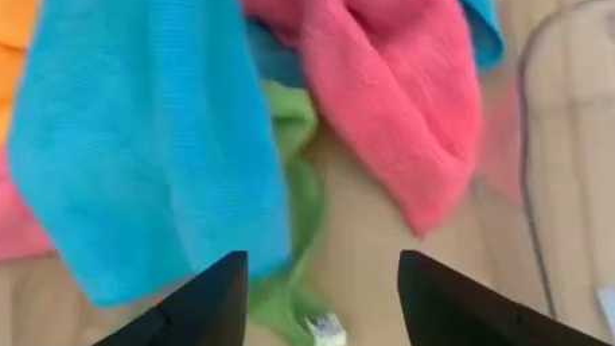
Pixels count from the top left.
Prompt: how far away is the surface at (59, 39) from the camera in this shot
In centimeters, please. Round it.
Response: 21 cm.

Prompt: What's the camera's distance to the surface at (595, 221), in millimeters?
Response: 248 mm.

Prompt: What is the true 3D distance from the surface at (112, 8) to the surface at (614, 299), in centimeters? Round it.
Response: 30 cm.

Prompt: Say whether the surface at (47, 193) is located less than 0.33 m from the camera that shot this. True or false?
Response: True.

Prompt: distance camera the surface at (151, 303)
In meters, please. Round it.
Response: 0.26 m.

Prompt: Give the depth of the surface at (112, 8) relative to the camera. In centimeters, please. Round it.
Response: 20 cm.

